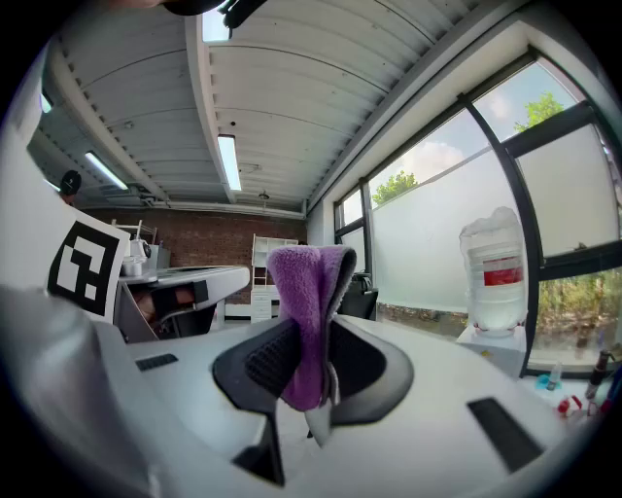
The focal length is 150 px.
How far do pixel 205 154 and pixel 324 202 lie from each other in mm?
2248

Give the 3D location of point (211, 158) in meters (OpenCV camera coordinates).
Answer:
(-1.666, -1.391, 1.846)

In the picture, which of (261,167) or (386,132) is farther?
(261,167)

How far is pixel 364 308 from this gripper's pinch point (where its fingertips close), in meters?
1.347

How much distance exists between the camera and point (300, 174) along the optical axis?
2.475 meters

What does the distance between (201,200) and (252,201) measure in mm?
1323

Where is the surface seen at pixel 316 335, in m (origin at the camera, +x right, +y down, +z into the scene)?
(0.000, 0.062, 0.093)

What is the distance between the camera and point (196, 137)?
140.5 cm

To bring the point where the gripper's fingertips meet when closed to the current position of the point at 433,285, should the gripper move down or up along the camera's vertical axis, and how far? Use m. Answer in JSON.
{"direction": "down", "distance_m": 0.306}

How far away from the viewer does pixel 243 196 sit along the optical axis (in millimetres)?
3149

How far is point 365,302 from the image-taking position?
1237mm

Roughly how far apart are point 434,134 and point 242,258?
372.9 centimetres

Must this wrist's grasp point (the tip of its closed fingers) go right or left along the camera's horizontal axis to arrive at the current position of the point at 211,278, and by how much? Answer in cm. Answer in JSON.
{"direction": "left", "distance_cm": 8.1}

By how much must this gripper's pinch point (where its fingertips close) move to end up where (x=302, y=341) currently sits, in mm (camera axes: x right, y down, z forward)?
(-2, 15, -14)

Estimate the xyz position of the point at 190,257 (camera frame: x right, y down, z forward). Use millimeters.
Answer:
(-2739, 256, 2618)

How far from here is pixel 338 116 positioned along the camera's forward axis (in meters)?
1.354

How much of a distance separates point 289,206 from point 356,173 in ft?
7.118

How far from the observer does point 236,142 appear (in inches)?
64.70

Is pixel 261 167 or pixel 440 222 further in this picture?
pixel 261 167

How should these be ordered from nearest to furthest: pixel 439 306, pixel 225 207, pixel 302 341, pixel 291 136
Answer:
pixel 302 341 → pixel 439 306 → pixel 291 136 → pixel 225 207

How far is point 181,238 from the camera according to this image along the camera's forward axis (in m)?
2.608

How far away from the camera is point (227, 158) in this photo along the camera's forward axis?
4.978 feet

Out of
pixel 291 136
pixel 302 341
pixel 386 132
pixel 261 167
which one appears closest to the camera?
pixel 302 341

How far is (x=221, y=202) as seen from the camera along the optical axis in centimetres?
313.6

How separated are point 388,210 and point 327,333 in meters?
1.900

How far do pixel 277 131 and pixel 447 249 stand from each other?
224.0 centimetres
